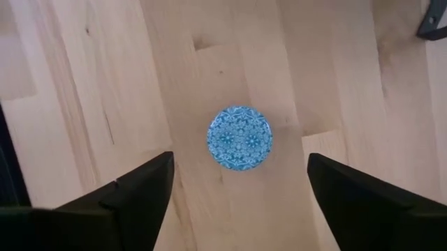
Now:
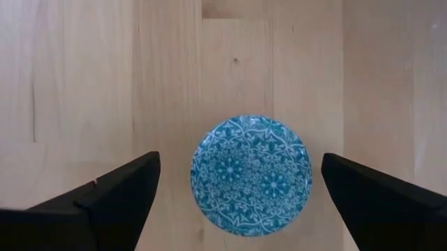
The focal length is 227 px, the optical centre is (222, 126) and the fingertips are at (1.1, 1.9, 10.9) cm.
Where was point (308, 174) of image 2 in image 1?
[269, 132]
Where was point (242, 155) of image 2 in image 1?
[232, 129]
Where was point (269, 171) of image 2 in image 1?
[248, 134]
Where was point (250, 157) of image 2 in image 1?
[236, 129]
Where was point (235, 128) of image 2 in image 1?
[226, 115]
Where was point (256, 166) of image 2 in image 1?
[240, 133]
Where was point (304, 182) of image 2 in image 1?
[268, 136]
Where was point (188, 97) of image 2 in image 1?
[196, 101]
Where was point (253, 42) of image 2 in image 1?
[229, 58]
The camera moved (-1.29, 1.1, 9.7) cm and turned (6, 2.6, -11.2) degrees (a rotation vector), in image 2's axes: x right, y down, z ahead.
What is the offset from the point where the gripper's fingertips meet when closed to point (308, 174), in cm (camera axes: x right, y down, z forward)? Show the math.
Match in image 1: (269, 132)
Lens distortion: small
Corrected for the turn = (269, 132) rotated by (-6, -2.6, 11.2) degrees = (254, 164)
Shift in x = 254 - 308 = -54 px
Pixels from centre = 254 - 222 = 32 px
Depth = (focal length × move right - pixels from centre × move ahead) / shift = (227 × (-1.29) - 32 × 9.7) / (-54) = (-292.83 - 310.4) / (-54) = -603.23 / (-54) = 11.2 cm
Right of the camera = (x - centre x) × depth / focal length = (308 - 222) × 11.2 / 227 = 4.2 cm
Down from the camera = (y - centre y) × depth / focal length = (174 - 126) × 11.2 / 227 = 2.4 cm
From the fingertips = (right, down, depth) - fingertips = (4.2, 2.4, 11.2) - (1.1, 1.9, 10.9) = (3.1, 0.5, 0.3) cm
Would the fingertips close on that exact spot? maybe
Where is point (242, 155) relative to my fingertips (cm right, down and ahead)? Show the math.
Match in image 1: (232, 129)
Lens distortion: small
Corrected for the turn = (232, 129) rotated by (-6, -2.6, 11.2) degrees = (219, 154)
Shift in x = 219 - 242 = -23 px
Pixels from centre = 219 - 222 = -3 px
Depth = (focal length × move right - pixels from centre × move ahead) / shift = (227 × (-1.29) - (-3) × 9.7) / (-23) = (-292.83 - (-29.1)) / (-23) = -263.73 / (-23) = 11.5 cm
Right of the camera = (x - centre x) × depth / focal length = (242 - 222) × 11.5 / 227 = 1.0 cm
Down from the camera = (y - centre y) × depth / focal length = (155 - 126) × 11.5 / 227 = 1.5 cm
From the fingertips = (right, down, depth) - fingertips = (1.0, 1.5, 11.5) - (1.1, 1.9, 10.9) = (-0.1, -0.4, 0.6) cm
Would the fingertips close on that exact spot? maybe
